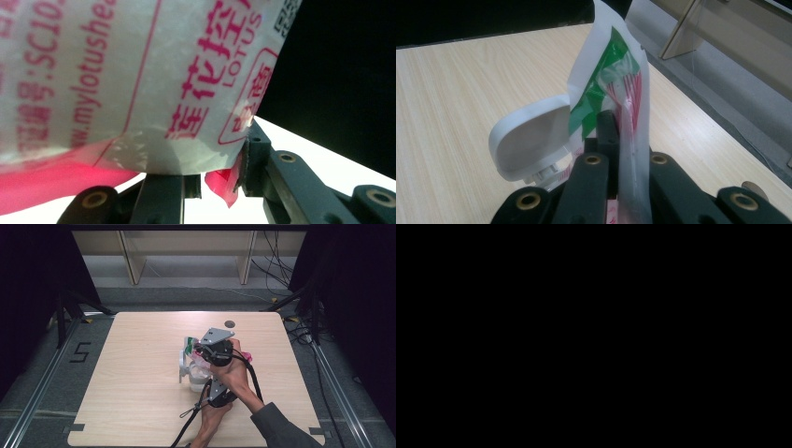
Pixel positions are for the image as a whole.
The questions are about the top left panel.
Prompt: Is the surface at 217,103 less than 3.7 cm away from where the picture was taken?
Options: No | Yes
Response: No

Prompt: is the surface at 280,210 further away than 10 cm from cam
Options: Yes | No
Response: No

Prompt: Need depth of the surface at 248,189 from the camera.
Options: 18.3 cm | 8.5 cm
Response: 8.5 cm

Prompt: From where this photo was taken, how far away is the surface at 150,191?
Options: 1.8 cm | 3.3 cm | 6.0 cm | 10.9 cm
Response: 6.0 cm

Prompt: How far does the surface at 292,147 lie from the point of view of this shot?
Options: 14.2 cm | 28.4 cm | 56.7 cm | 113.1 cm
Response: 28.4 cm

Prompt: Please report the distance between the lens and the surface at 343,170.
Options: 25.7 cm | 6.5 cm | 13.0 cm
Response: 25.7 cm

